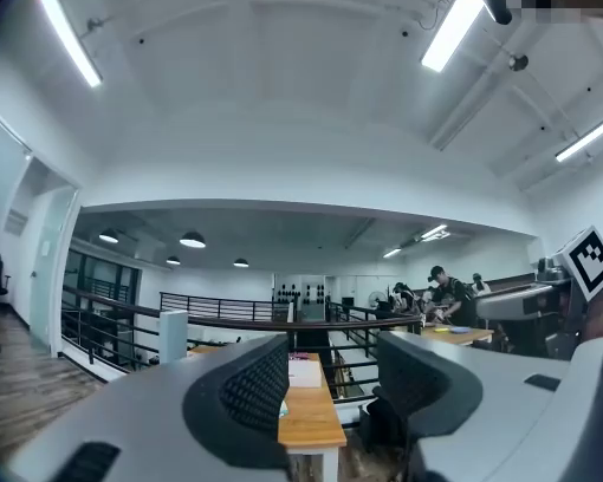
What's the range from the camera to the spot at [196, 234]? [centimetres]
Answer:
337.0 centimetres
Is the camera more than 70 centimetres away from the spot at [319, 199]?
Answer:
yes
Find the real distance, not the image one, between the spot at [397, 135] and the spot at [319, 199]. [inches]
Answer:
64.3 inches
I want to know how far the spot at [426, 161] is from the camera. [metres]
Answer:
2.031 metres
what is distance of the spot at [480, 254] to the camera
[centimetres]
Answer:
344.8 centimetres
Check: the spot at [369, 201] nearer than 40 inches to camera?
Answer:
no
